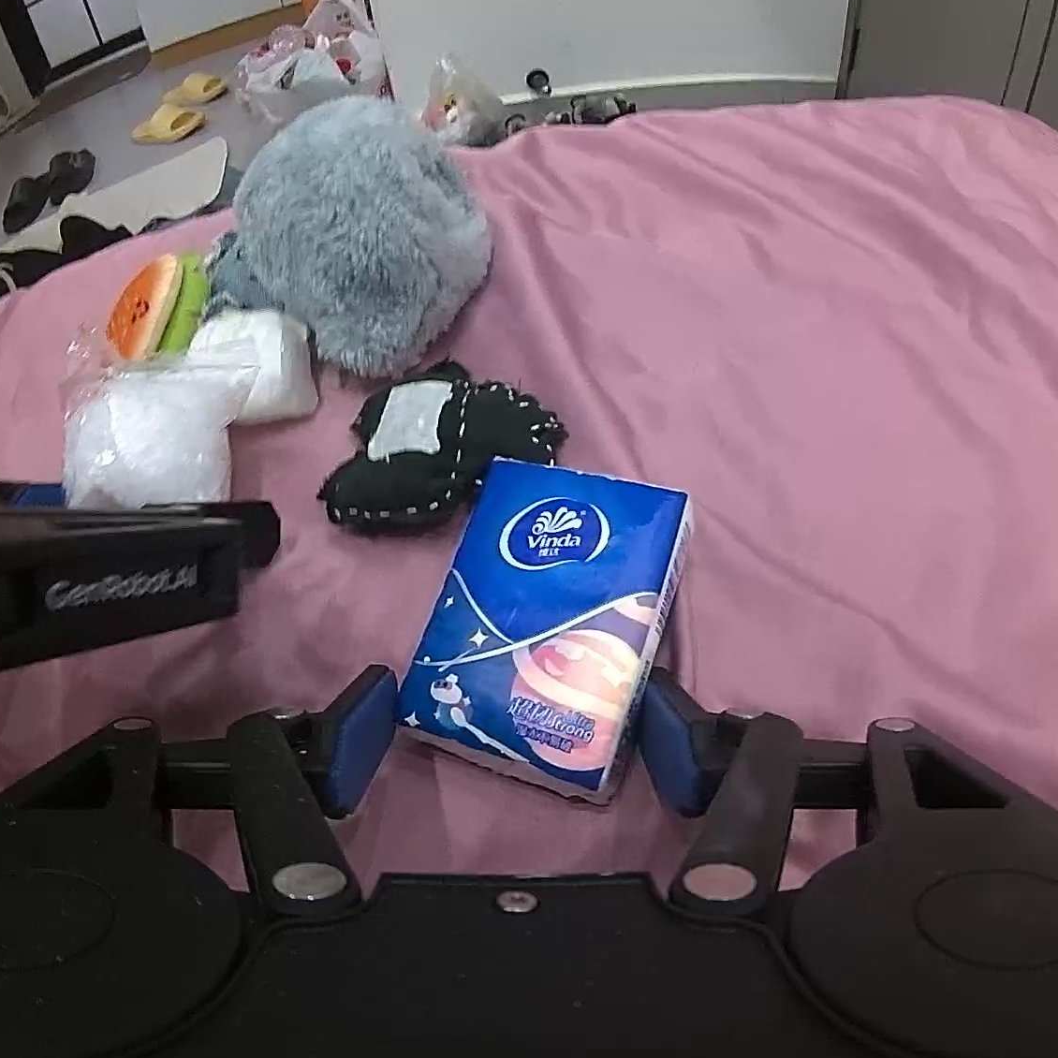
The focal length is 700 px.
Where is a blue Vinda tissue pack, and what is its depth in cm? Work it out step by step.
Location: (553, 626)
Opposite edges: (442, 588), (657, 655)
Size in pixels = sqrt((657 - 442)^2 + (655 - 588)^2) = 225 px
Physical size: about 4.7 cm
Depth = focal length * physical size / size in pixels = 700 * 4.7 / 225 = 14.6 cm
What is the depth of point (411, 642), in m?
0.175
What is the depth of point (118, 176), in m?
1.337
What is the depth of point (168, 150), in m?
1.358
